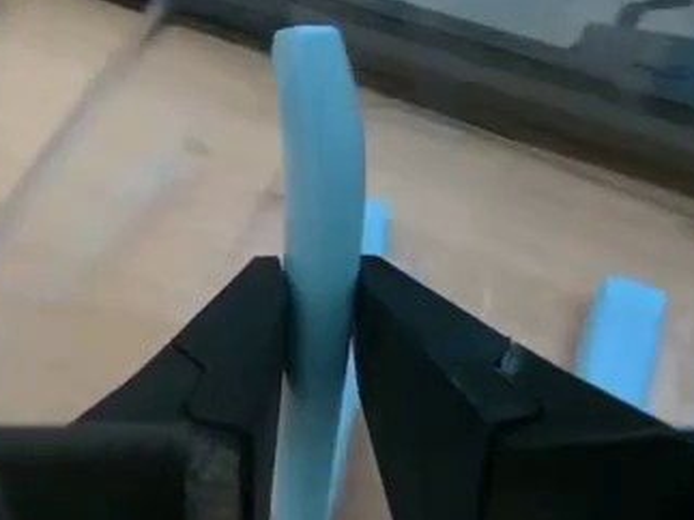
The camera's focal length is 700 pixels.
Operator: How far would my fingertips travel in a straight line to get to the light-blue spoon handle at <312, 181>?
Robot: 2.4 centimetres.
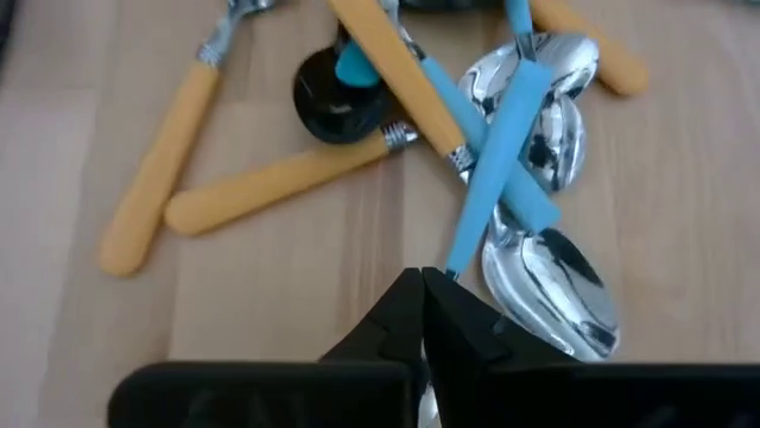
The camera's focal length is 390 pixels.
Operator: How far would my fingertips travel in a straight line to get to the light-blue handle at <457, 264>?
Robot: 4.6 centimetres.
